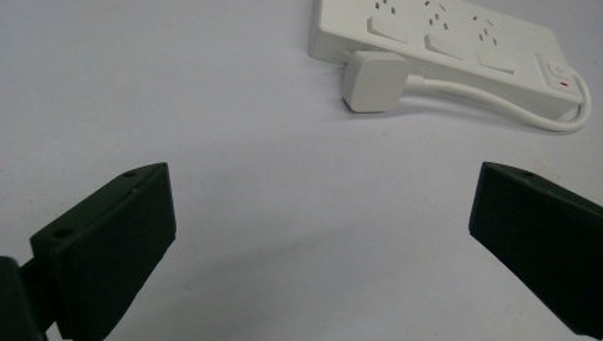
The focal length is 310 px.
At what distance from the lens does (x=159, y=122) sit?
167mm

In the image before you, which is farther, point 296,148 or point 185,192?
point 296,148

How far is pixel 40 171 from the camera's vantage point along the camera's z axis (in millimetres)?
142

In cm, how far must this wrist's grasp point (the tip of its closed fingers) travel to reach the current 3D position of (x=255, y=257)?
5.9

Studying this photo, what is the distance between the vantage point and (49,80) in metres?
0.164

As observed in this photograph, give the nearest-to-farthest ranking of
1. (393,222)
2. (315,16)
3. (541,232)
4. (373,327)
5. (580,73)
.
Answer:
(541,232), (373,327), (393,222), (315,16), (580,73)

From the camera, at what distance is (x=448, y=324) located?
0.154 m

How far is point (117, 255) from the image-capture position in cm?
6.7

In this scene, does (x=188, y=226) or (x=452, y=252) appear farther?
(x=452, y=252)

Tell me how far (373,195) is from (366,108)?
57mm

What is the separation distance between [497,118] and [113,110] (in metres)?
0.261

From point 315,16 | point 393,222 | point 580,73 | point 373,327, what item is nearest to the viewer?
point 373,327

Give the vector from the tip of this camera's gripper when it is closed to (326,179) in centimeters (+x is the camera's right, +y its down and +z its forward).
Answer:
(0.4, -0.1, 6.3)

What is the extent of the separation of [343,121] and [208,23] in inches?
4.52

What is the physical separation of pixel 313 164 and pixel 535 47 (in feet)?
0.715

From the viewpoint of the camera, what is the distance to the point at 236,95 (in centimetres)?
18.8

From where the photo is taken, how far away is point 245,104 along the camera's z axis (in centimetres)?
18.6

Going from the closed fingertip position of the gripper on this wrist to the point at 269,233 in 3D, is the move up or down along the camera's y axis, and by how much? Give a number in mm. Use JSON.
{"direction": "down", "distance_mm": 25}

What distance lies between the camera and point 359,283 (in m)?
0.153

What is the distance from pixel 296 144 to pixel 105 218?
12.6cm

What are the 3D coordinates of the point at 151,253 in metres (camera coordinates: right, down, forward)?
(-0.038, 0.021, 0.079)

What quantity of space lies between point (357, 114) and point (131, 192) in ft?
0.516

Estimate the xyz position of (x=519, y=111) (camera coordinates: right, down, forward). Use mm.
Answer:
(161, -43, 224)

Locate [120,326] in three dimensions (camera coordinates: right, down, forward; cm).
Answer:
(-7.2, 6.3, 12.3)

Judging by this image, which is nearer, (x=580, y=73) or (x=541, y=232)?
(x=541, y=232)

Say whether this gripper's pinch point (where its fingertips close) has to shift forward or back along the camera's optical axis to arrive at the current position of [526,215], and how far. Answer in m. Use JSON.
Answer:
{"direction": "back", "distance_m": 0.038}

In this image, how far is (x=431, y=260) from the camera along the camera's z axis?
0.168 m
